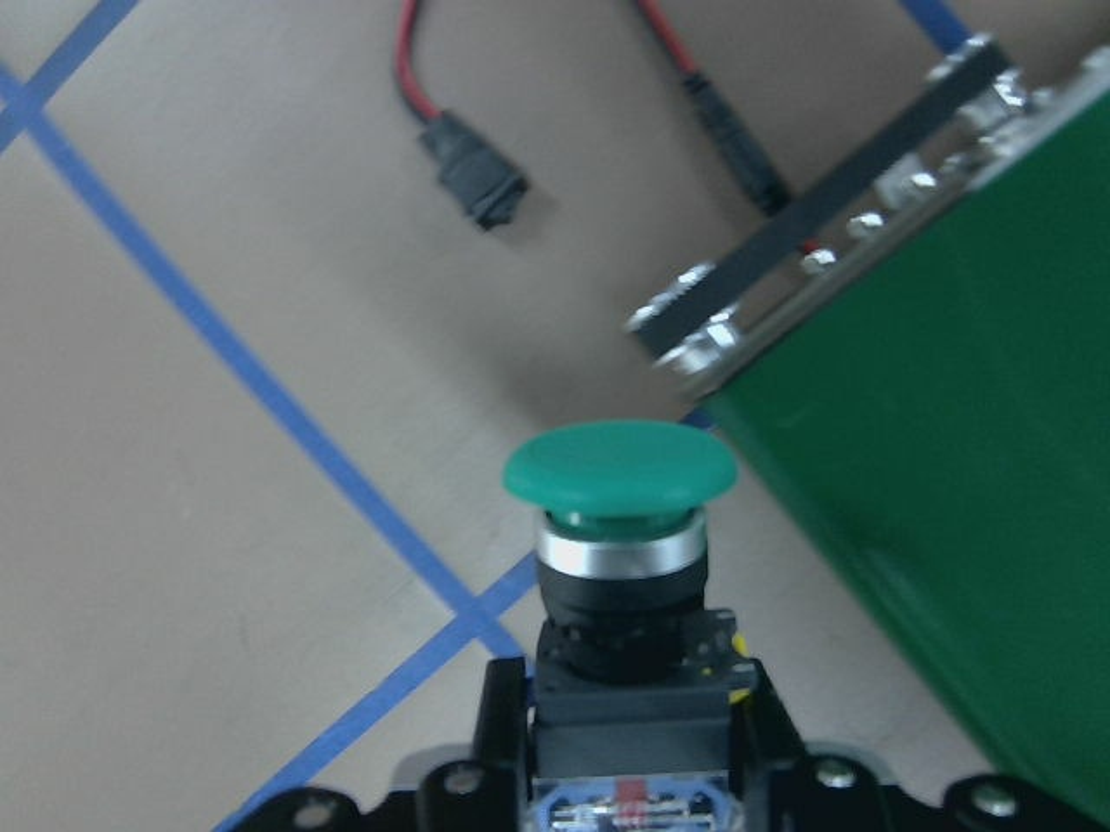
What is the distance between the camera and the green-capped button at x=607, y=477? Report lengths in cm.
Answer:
13.7
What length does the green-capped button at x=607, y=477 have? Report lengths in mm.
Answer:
41
